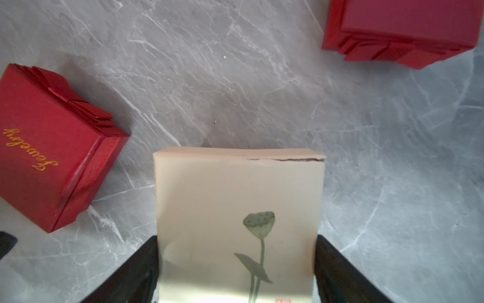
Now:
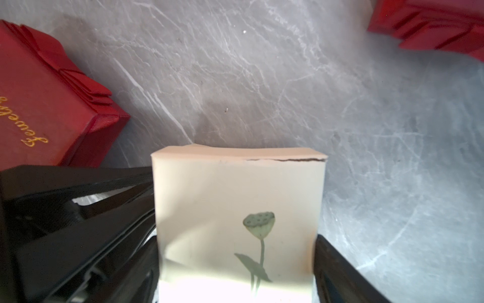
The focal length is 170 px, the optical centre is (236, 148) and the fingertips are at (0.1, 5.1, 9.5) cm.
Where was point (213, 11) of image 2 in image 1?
[197, 42]
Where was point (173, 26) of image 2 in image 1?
[164, 57]
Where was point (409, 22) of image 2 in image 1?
[346, 42]
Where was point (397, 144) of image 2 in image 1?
[359, 136]
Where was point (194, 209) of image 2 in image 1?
[194, 209]
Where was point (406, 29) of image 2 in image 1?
[346, 47]
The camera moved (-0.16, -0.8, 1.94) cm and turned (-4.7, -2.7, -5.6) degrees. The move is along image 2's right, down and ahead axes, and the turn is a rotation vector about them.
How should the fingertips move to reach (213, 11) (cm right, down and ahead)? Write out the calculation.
Same point in image 1: (197, 42)
Lens distortion: small
Without the rotation = (197, 42) rotated by (4.7, 2.7, 5.6) degrees = (215, 19)
Disparity in y = 19 - 11 = 8 px, too small to triangulate
Estimated depth: about 12.1 cm
Right of the camera: about -1.6 cm
Down from the camera: about -9.1 cm
From the fingertips = (right, down, depth) - fingertips = (-1.6, -9.1, 12.1) - (0.1, 5.1, 9.5) = (-1.7, -14.2, 2.6) cm
Would the fingertips close on that exact spot? no
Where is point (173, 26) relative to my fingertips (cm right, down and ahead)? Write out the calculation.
Same point in image 1: (164, 57)
Lens distortion: small
Without the rotation = (164, 57) rotated by (4.7, 2.7, 5.6) degrees = (180, 33)
Disparity in x = 180 - 173 = 7 px, too small to triangulate
Estimated depth: about 12.6 cm
Right of the camera: about -4.7 cm
Down from the camera: about -8.4 cm
From the fingertips = (right, down, depth) - fingertips = (-4.7, -8.4, 12.6) - (0.1, 5.1, 9.5) = (-4.8, -13.5, 3.1) cm
Would the fingertips close on that exact spot? no
